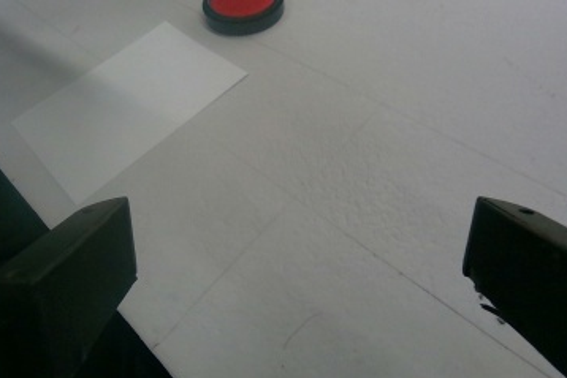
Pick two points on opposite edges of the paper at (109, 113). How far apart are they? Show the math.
Real size ~ 14.8 cm
Endpoints: (43, 165), (200, 44)
Size in the image = sqrt((200 - 43)**2 + (165 - 44)**2) = 198 px
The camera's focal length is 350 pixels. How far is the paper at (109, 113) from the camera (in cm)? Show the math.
Distance = focal length * real size / size in the image = 350 * 14.8 / 198 = 26.2 cm
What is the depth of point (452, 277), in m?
0.168
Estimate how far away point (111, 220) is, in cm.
7.0
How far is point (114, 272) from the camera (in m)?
0.073
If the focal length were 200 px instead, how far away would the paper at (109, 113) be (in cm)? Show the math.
Distance = focal length * real size / size in the image = 200 * 14.8 / 198 = 14.9 cm
